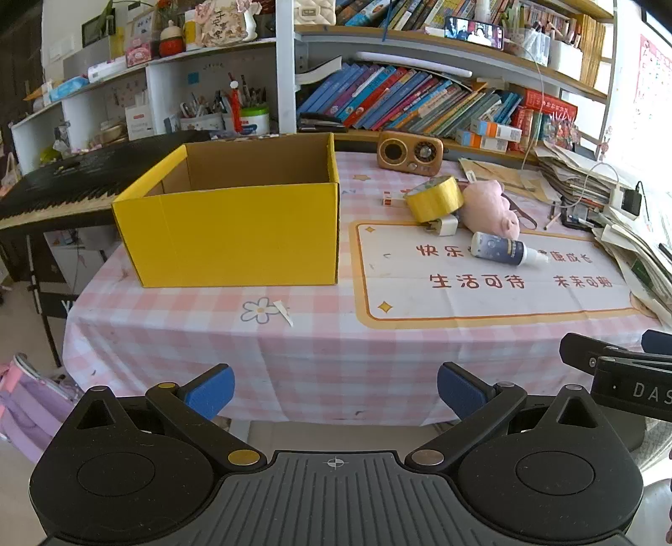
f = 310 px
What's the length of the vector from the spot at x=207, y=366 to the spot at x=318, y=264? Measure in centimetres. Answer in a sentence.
The vector from the spot at x=207, y=366 to the spot at x=318, y=264 has a length of 16.7 centimeters.
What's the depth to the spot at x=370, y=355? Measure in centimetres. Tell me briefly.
The spot at x=370, y=355 is at a depth of 30.2 centimeters.
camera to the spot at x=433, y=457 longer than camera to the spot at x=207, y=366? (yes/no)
No
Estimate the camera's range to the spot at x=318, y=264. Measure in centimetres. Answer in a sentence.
Seen from the camera, the spot at x=318, y=264 lies at a depth of 32.7 centimeters.
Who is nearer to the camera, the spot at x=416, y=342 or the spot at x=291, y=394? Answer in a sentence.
From the camera's viewpoint, the closer of the spot at x=416, y=342 and the spot at x=291, y=394 is the spot at x=416, y=342.
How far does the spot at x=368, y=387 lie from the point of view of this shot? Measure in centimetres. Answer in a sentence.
The photo places the spot at x=368, y=387 at a depth of 33.8 centimeters.
